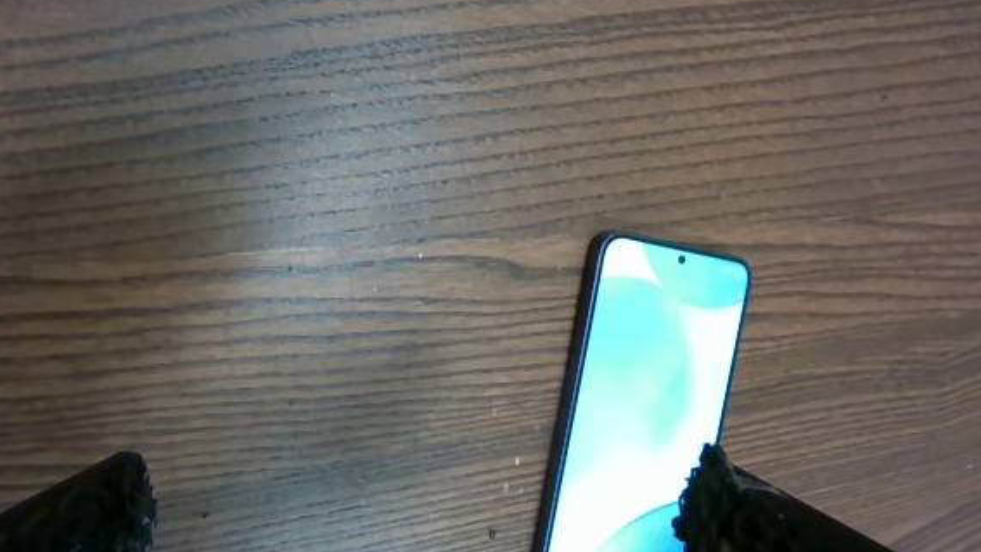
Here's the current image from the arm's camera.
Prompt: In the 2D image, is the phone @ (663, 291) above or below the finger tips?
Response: Above.

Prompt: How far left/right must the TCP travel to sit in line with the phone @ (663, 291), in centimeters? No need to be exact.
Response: Right by 9 centimetres.

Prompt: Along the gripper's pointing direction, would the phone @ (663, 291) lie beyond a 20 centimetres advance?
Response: No.

